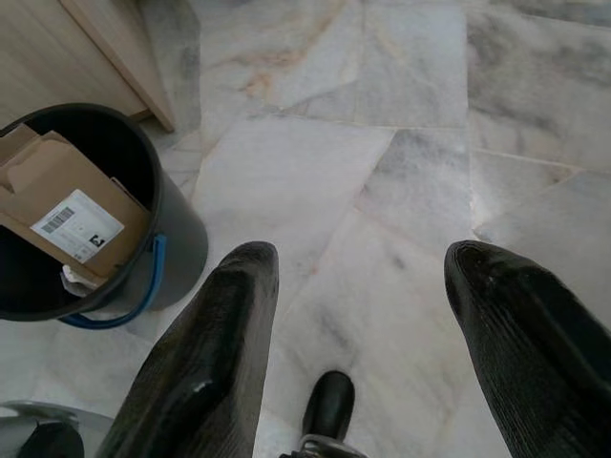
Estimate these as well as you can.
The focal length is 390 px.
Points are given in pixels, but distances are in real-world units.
Compute the norm of the vector from pixel (94, 299) to pixel (23, 188). Close to 16.7 centimeters.
Q: distance between pixel (440, 131) and pixel (176, 87)? Roughly 54.4 centimeters in a straight line.
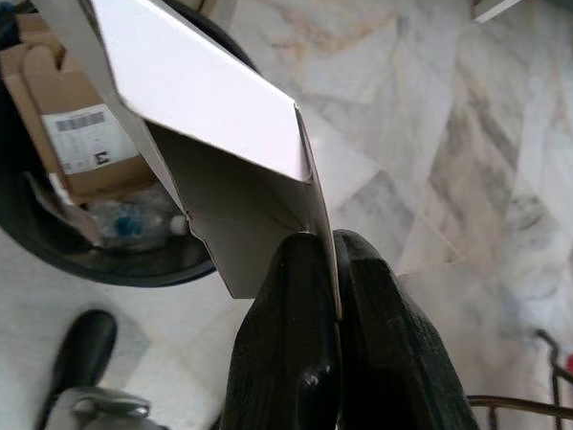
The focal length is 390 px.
Compute the norm of the vector from pixel (407, 105) to pixel (2, 271). Close to 84.8 centimeters.
Q: distance between pixel (338, 264) and pixel (208, 326)? Roughly 62.8 centimeters in a straight line.
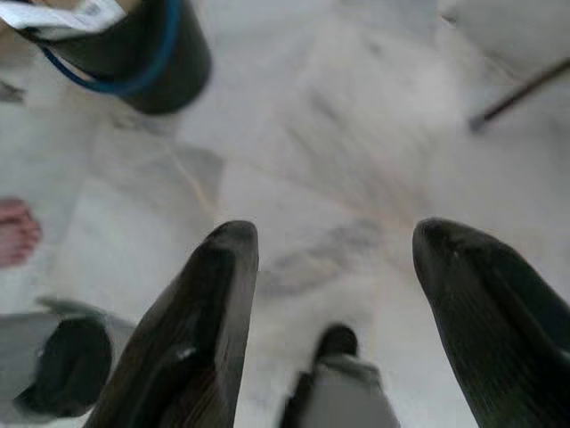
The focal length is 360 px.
Compute the norm of the vector from pixel (535, 276) to pixel (309, 286). Close to 58.7 centimeters.
Q: distance between pixel (312, 259) and pixel (66, 28)? Roughly 48.9 centimeters in a straight line.
